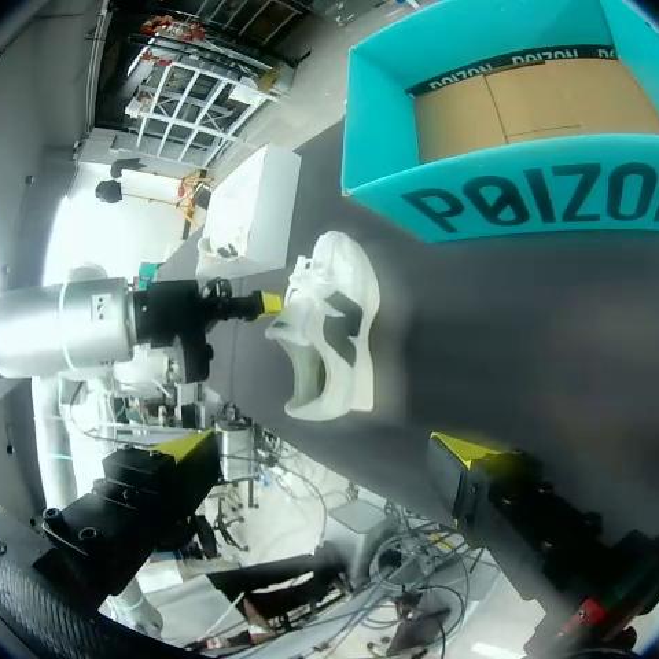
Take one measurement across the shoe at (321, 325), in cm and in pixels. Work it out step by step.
Physical span ≈ 27.9 cm
Edges: (316, 421), (327, 233)
Span in pixels = sqrt((327 - 316)^2 + (421 - 233)^2) = 188 px
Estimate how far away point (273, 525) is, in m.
2.009
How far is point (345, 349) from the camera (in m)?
0.393
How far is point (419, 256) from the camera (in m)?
0.369
